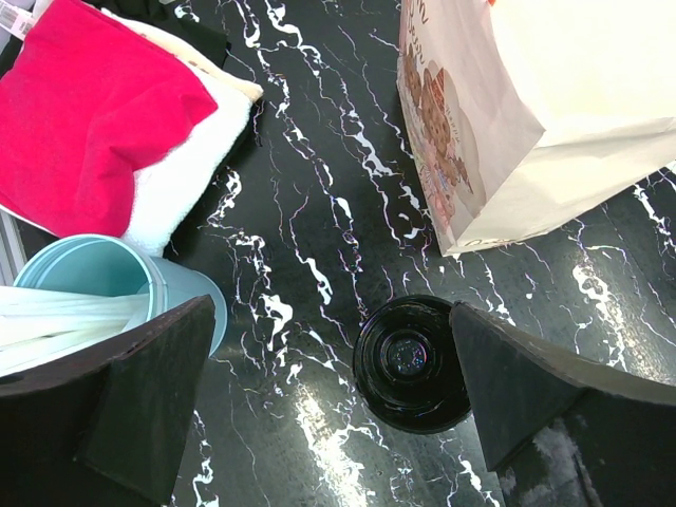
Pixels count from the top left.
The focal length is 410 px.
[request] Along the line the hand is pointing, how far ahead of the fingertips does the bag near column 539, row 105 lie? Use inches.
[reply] 3.1 in
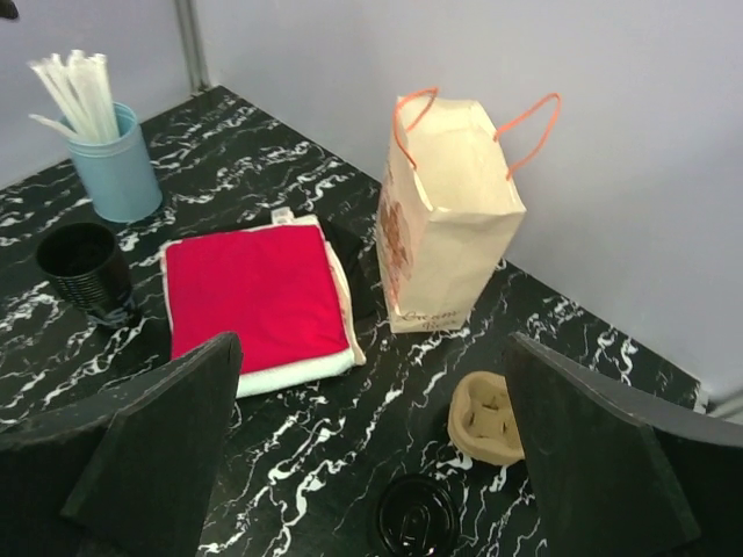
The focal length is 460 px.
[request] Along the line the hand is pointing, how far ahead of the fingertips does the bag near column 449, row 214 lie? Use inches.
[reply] 11.5 in
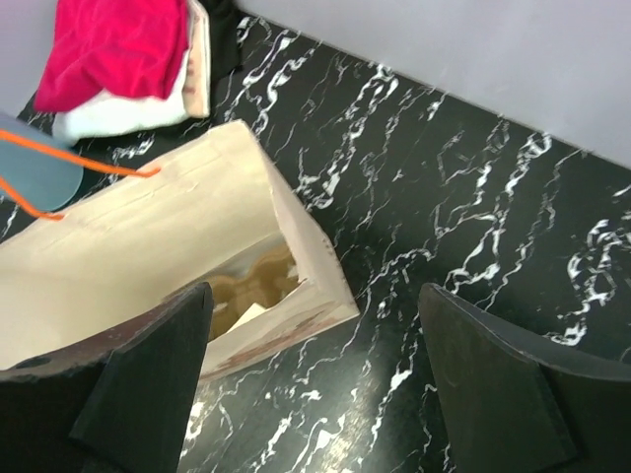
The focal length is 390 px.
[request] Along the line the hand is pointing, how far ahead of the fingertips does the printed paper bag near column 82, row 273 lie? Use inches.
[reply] 4.3 in
